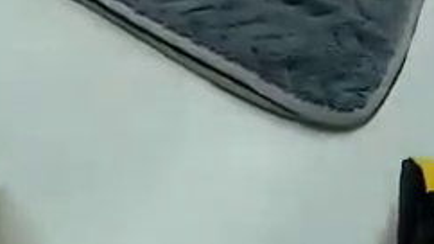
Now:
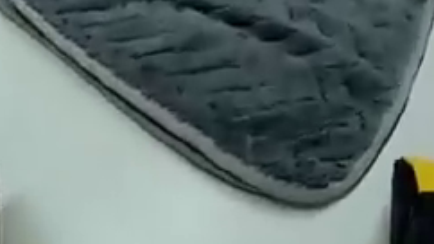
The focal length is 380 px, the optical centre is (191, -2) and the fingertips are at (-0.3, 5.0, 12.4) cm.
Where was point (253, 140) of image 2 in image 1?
[290, 74]
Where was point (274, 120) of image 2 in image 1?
[304, 60]
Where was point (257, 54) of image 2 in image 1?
[283, 14]
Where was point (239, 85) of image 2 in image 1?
[273, 34]
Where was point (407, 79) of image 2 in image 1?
[405, 38]
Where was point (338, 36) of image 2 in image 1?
[345, 3]
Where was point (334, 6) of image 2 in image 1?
out of view
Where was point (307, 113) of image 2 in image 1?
[329, 56]
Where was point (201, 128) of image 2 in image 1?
[246, 65]
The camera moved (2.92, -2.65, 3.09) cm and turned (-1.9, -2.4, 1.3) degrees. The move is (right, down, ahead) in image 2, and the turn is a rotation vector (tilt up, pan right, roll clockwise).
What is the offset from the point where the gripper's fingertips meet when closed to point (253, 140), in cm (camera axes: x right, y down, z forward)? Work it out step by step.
Same point in image 1: (290, 74)
Lens distortion: significant, but it mostly cancels in the depth
Corrected for the turn = (290, 74) rotated by (1.9, 2.4, -1.3) degrees = (308, 59)
Shift in y = 59 - 140 = -81 px
Pixels from centre = 59 - (-2) = 61 px
Depth = (focal length × move down - pixels from centre × move ahead) / shift = (380 × (-2.65) - 61 × 3.09) / (-81) = (-1007 - 188.49) / (-81) = -1195.49 / (-81) = 14.8 cm
Right of the camera ≈ 2.6 cm
Down from the camera ≈ 5.9 cm
From the fingertips = (right, down, depth) - fingertips = (2.6, 5.9, 14.8) - (-0.3, 5.0, 12.4) = (2.9, 0.9, 2.4) cm
Would the fingertips close on that exact spot? no
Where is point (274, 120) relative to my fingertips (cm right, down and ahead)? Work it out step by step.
Same point in image 1: (304, 60)
Lens distortion: small
Corrected for the turn = (304, 60) rotated by (1.9, 2.4, -1.3) degrees = (322, 45)
Shift in y = 45 - 120 = -75 px
Pixels from centre = 45 - (-2) = 47 px
Depth = (focal length × move down - pixels from centre × move ahead) / shift = (380 × (-2.65) - 47 × 3.09) / (-75) = (-1007 - 145.23) / (-75) = -1152.23 / (-75) = 15.4 cm
Right of the camera ≈ 3.6 cm
Down from the camera ≈ 5.2 cm
From the fingertips = (right, down, depth) - fingertips = (3.6, 5.2, 15.4) - (-0.3, 5.0, 12.4) = (3.9, 0.2, 3.0) cm
Would the fingertips close on that exact spot? no
